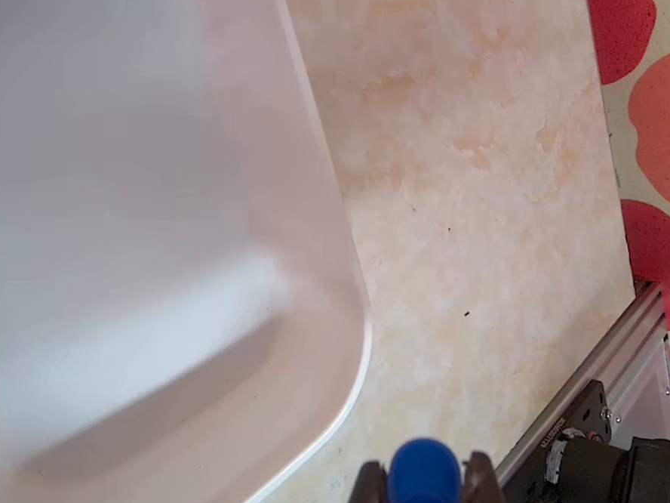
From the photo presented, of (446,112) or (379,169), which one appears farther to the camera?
(446,112)

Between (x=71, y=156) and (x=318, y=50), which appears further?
(x=318, y=50)

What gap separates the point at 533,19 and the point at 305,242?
0.349 m

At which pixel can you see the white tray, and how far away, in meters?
(313, 127), 0.237 meters

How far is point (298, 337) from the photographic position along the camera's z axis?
0.297 m

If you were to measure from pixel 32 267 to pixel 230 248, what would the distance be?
0.283 ft

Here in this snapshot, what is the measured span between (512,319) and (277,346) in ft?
0.791

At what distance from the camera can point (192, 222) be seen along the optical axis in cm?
27.3

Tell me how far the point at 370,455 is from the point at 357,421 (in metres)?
0.026

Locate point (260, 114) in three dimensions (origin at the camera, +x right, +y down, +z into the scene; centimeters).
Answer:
(-3.7, -6.7, 26.3)

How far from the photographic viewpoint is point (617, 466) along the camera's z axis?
0.428m

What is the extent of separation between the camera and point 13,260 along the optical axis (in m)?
0.232

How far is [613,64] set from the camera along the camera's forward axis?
59.6 cm

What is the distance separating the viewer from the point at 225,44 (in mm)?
260

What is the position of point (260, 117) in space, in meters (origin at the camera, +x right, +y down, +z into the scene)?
(-0.037, -0.066, 0.263)

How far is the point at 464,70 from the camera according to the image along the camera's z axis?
39.9 cm

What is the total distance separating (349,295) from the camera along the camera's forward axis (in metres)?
0.260

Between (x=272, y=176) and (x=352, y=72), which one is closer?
(x=272, y=176)
